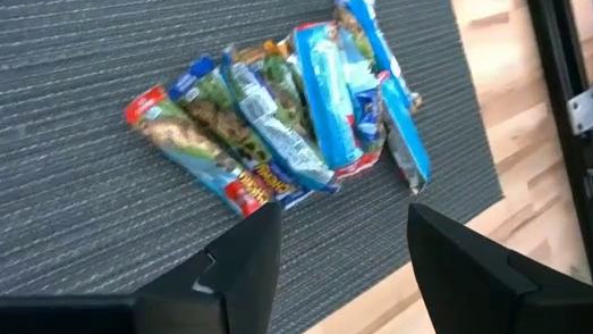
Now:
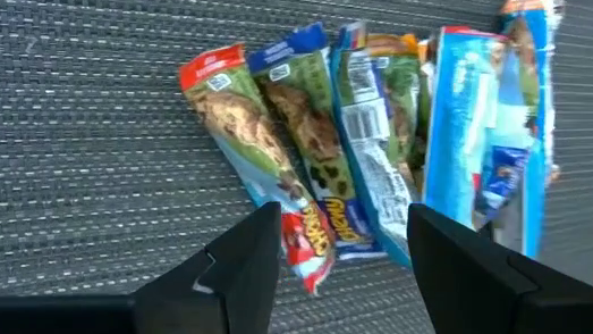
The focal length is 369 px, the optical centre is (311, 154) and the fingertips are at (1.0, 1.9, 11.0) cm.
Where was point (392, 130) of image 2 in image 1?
[280, 105]
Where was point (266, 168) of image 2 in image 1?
[204, 157]
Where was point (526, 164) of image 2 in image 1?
[383, 97]
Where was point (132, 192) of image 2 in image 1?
[121, 206]
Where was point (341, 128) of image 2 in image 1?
[244, 116]
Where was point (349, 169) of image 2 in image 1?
[261, 140]
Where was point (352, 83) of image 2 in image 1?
[240, 84]
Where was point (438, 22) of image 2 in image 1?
[292, 25]
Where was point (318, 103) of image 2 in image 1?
[223, 105]
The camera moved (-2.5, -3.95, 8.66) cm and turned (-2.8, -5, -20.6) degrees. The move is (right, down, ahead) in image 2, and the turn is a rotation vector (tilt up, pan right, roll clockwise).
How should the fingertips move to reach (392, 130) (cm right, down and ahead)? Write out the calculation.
In image 1: (280, 105)
Lens distortion: small
Corrected for the turn = (280, 105) rotated by (2.8, 5, 20.6) degrees = (334, 85)
Parallax in x = 334 - 392 = -58 px
Pixels from centre = 334 - 311 = 23 px
Depth = (focal length * move right - pixels from centre * move ahead) / parallax = (369 * (-2.5) - 23 * 8.66) / (-58) = (-922.5 - 199.18) / (-58) = -1121.68 / (-58) = 19.3 cm
Right of the camera = (x - centre x) * depth / focal length = (392 - 311) * 19.3 / 369 = 4.2 cm
Down from the camera = (y - centre y) * depth / focal length = (130 - 154) * 19.3 / 369 = -1.3 cm
Offset = (right, down, depth) - fingertips = (4.2, -1.3, 19.3) - (1.0, 1.9, 11.0) = (3.2, -3.2, 8.3) cm
Is that point where the fingertips would close? no
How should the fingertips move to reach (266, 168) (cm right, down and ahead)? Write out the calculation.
In image 1: (204, 157)
Lens distortion: small
Corrected for the turn = (204, 157) rotated by (2.8, 5, 20.6) degrees = (246, 108)
Parallax in y = 108 - 168 = -60 px
Pixels from centre = 108 - 154 = -46 px
Depth = (focal length * move down - pixels from centre * move ahead) / parallax = (369 * (-3.95) - (-46) * 8.66) / (-60) = (-1457.55 - (-398.36)) / (-60) = -1059.19 / (-60) = 17.7 cm
Right of the camera = (x - centre x) * depth / focal length = (266 - 311) * 17.7 / 369 = -2.2 cm
Down from the camera = (y - centre y) * depth / focal length = (168 - 154) * 17.7 / 369 = 0.7 cm
Offset = (right, down, depth) - fingertips = (-2.2, 0.7, 17.7) - (1.0, 1.9, 11.0) = (-3.2, -1.2, 6.7) cm
Is that point where the fingertips would close? no
